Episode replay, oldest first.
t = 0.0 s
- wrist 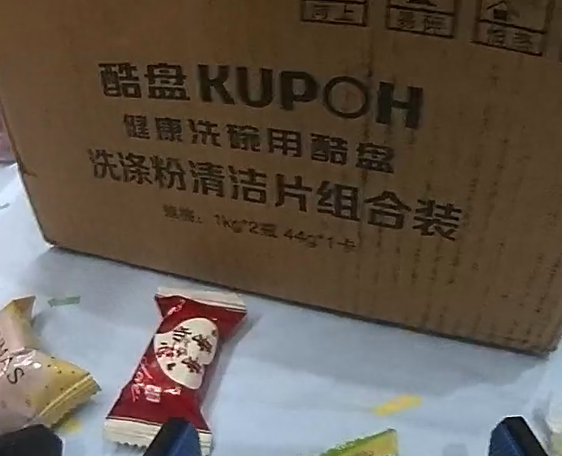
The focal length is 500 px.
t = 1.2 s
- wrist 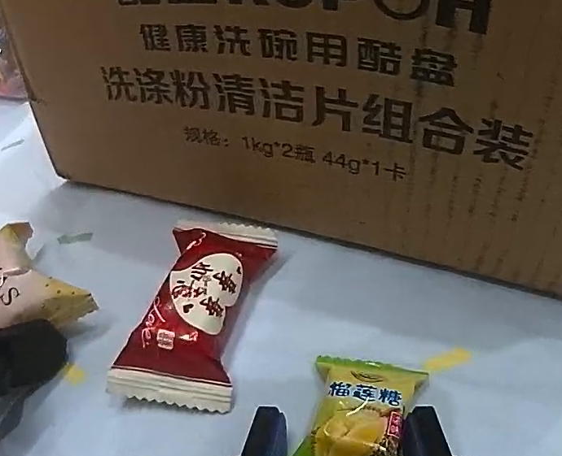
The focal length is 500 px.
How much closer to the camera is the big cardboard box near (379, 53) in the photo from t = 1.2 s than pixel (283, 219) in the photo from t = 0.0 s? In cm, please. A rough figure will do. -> 5 centimeters
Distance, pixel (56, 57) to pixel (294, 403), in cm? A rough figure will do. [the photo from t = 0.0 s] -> Approx. 14 centimeters
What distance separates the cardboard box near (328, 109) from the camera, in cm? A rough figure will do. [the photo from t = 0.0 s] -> Approx. 13 centimeters
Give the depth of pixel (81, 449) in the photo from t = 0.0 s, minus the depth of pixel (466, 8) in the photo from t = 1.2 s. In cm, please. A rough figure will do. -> 5 centimeters
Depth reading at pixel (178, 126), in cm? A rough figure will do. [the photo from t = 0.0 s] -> Approx. 16 centimeters
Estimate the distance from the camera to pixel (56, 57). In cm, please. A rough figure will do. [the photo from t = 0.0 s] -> Approx. 16 centimeters
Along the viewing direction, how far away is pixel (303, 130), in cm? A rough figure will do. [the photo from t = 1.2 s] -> Approx. 14 centimeters
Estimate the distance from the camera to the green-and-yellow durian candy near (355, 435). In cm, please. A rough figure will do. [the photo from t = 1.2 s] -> Approx. 10 centimeters
